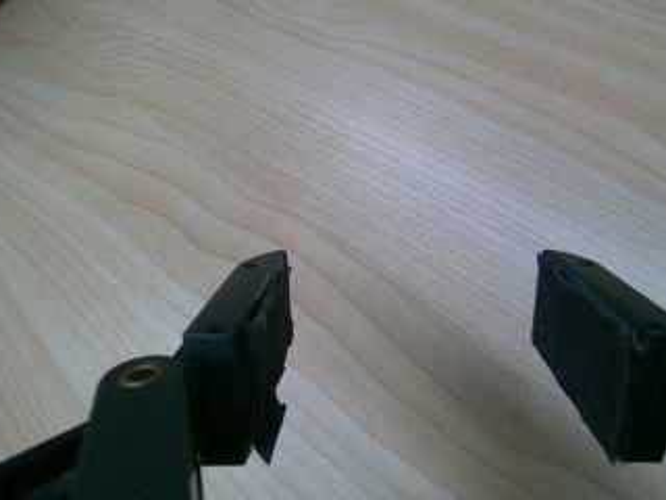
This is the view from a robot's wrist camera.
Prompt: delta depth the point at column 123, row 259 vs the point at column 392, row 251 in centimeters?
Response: 3.7 cm.

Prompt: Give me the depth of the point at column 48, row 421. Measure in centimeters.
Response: 17.6 cm.

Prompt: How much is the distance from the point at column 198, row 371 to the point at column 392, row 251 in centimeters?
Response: 10.1 cm.

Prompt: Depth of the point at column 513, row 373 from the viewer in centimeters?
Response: 13.1 cm.

